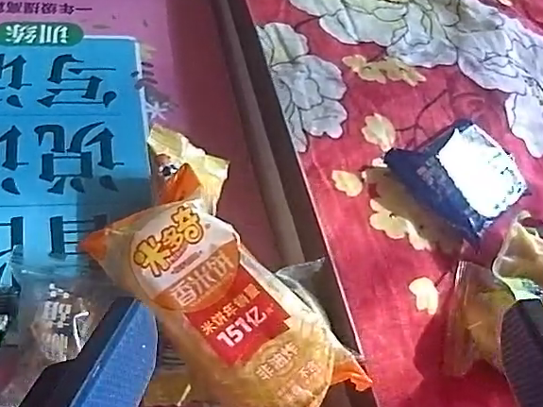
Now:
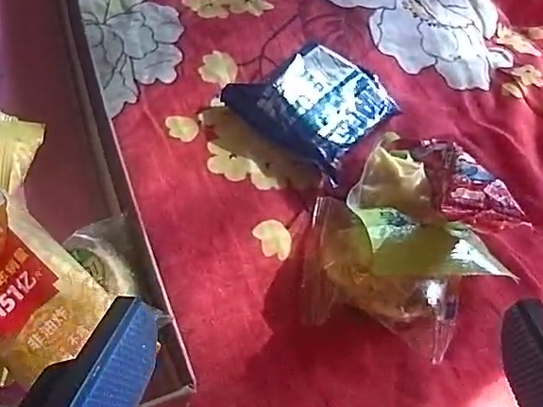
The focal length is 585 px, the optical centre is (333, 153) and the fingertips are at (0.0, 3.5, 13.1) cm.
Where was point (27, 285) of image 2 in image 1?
[257, 319]
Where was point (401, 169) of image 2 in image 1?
[537, 246]
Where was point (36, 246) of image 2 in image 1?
[266, 284]
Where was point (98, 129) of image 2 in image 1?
[281, 174]
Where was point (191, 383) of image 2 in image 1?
out of view
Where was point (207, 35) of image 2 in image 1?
[368, 97]
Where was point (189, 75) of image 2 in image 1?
[353, 133]
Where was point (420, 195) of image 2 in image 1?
out of view
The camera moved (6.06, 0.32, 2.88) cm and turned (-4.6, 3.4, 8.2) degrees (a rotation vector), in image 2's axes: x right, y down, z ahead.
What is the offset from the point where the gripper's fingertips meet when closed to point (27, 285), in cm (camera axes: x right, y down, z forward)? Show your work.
In image 1: (257, 319)
Lens distortion: too large to triangulate
Depth ≈ 14.9 cm
Right of the camera ≈ -8.8 cm
Down from the camera ≈ 3.8 cm
Offset = (right, down, depth) - fingertips = (-8.8, 3.8, 14.9) - (0.0, 3.5, 13.1) = (-8.8, 0.3, 1.8) cm
Would the fingertips close on that exact spot? no
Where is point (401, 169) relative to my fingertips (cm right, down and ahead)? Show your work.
In image 1: (537, 246)
Lens distortion: too large to triangulate
Depth ≈ 26.6 cm
Right of the camera = (x - centre x) × depth / focal length = (401 - 333) × 26.6 / 585 = 3.1 cm
Down from the camera = (y - centre y) × depth / focal length = (169 - 153) × 26.6 / 585 = 0.7 cm
Offset = (right, down, depth) - fingertips = (3.1, 0.7, 26.6) - (0.0, 3.5, 13.1) = (3.1, -2.8, 13.5) cm
Would the fingertips close on that exact spot? no
